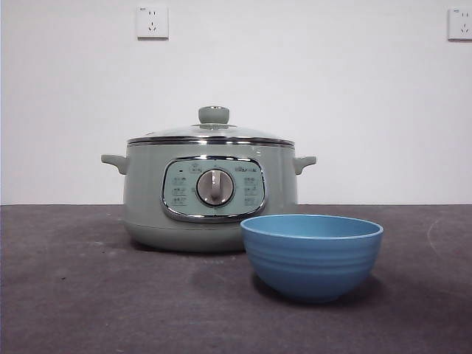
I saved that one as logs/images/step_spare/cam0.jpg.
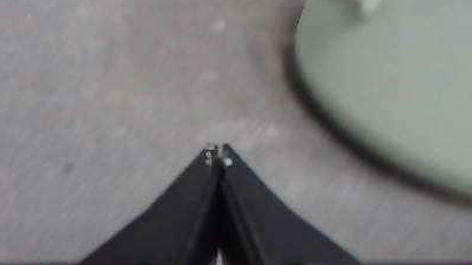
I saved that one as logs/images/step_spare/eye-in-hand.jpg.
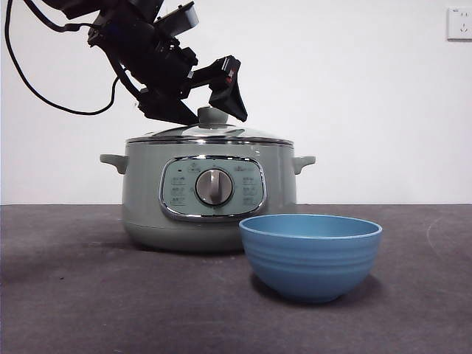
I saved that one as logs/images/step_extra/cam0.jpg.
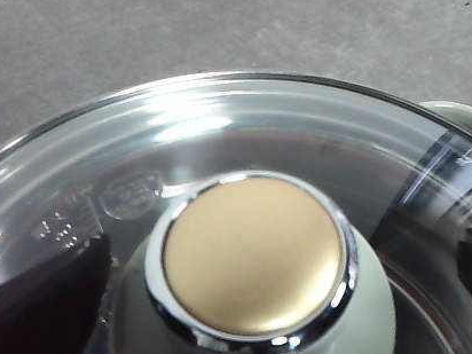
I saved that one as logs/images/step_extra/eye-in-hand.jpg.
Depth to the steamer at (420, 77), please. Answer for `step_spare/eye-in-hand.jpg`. 30.1 centimeters
